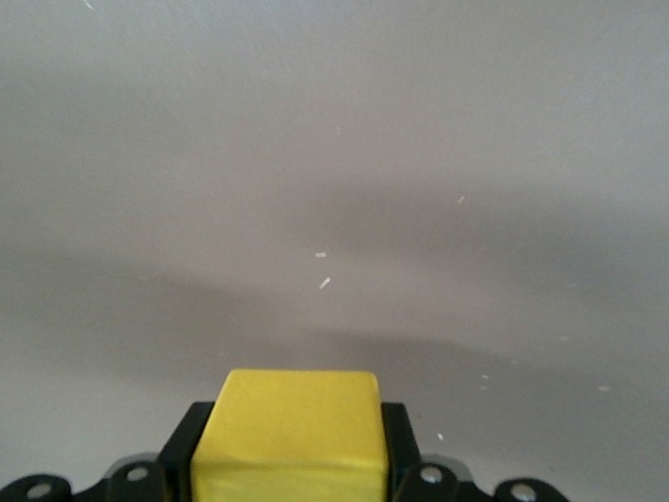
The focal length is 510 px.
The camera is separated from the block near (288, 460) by 126mm.
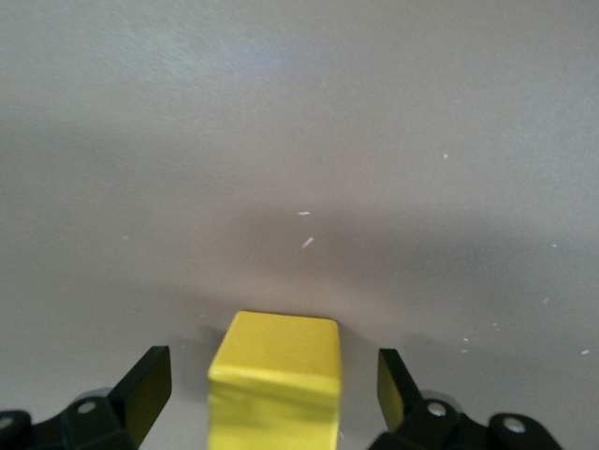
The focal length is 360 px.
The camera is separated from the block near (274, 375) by 134mm.
